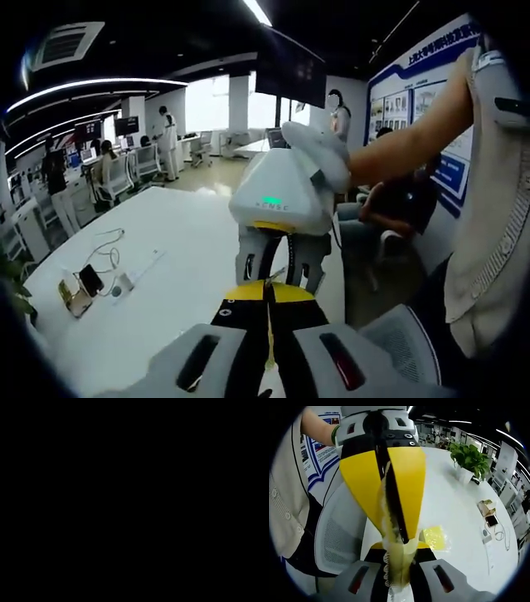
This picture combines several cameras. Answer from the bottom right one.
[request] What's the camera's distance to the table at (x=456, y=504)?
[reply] Approximately 41.0 centimetres.
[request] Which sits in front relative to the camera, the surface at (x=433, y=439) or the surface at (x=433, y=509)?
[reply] The surface at (x=433, y=509).
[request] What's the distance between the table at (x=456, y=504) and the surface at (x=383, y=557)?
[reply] Approximately 48.2 centimetres.
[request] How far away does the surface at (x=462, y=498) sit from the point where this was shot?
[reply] Approximately 43.9 centimetres.
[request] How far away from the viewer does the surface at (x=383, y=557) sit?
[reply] Approximately 6.6 centimetres.
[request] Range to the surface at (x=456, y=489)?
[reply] Approximately 49.1 centimetres.
